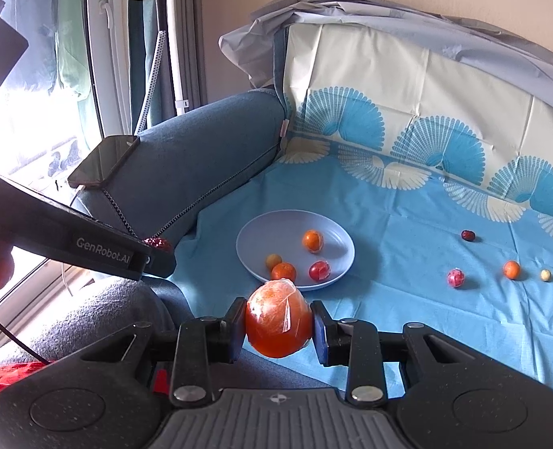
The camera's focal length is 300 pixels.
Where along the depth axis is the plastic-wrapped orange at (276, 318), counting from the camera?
4.8 inches
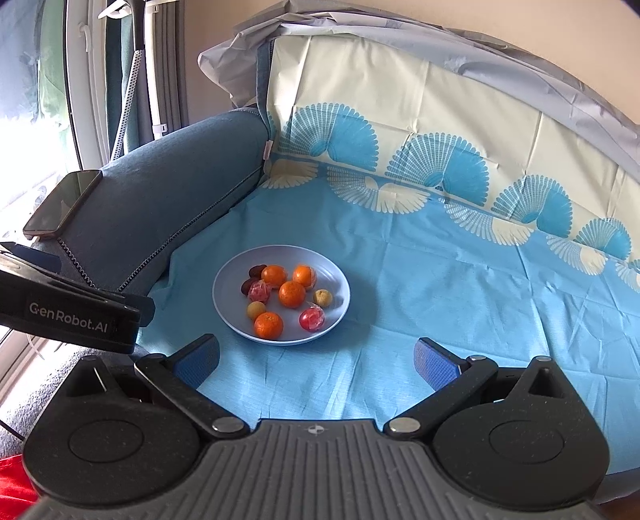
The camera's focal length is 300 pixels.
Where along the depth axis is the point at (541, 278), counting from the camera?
20.3 inches
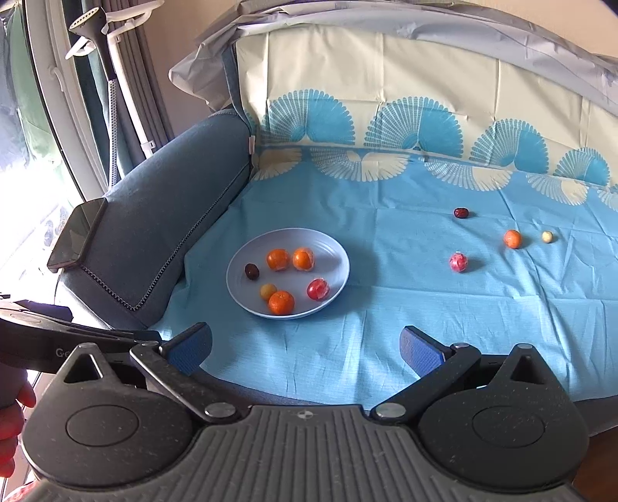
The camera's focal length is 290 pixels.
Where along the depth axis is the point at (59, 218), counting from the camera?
65.0 inches
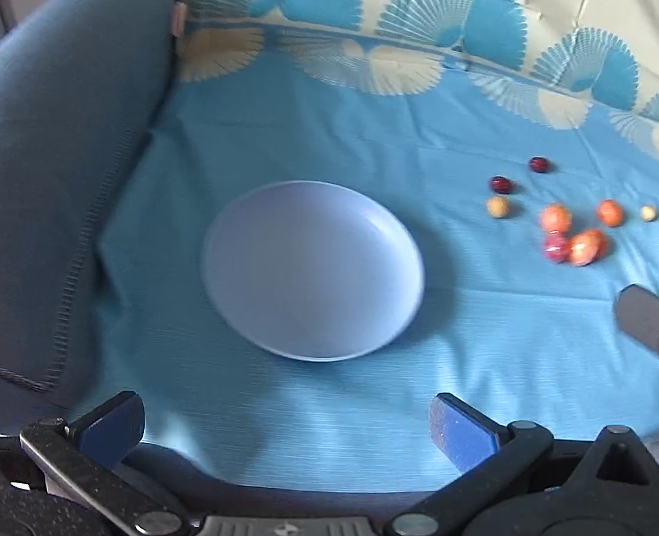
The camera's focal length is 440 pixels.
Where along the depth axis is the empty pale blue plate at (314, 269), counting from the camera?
15.9 inches
